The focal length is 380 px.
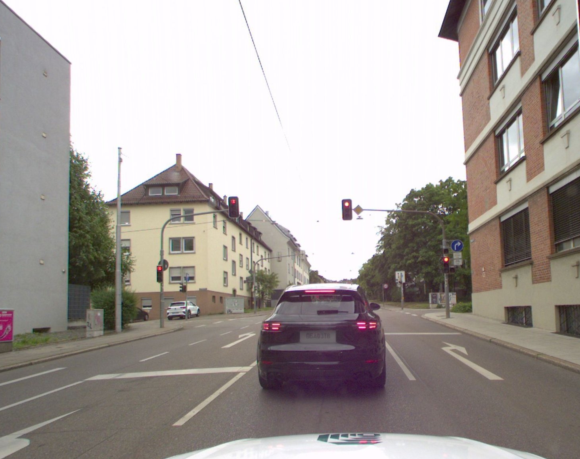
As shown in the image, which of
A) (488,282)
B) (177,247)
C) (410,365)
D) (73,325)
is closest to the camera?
(410,365)

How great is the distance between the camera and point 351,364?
4.96 metres

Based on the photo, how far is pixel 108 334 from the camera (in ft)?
56.2

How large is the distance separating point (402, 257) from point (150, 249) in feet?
86.9

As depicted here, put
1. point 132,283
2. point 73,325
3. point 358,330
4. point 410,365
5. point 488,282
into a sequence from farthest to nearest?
point 132,283
point 73,325
point 488,282
point 410,365
point 358,330

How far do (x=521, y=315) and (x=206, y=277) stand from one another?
100 feet

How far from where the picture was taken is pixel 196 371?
7.65 metres

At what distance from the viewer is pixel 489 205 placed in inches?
643

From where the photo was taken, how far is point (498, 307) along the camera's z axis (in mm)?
14975

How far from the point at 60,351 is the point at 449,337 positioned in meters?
12.1

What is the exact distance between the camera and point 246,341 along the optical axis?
12.4m

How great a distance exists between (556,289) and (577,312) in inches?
41.6

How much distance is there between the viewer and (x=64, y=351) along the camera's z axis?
41.0ft

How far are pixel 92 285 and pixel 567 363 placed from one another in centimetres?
2263

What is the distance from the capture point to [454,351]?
895 cm

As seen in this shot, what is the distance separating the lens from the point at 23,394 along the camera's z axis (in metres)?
6.96

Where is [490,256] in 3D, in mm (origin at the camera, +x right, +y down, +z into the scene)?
(8945, 1132, 16035)

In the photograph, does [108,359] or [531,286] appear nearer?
[108,359]

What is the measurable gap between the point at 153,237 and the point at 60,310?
21988mm

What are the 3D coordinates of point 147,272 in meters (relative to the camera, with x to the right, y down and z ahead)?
(-13.66, 4.36, 39.76)

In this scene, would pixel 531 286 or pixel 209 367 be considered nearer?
pixel 209 367

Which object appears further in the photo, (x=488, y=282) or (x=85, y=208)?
(x=85, y=208)

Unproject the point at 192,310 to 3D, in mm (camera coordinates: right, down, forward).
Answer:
(-8474, 7224, 35148)
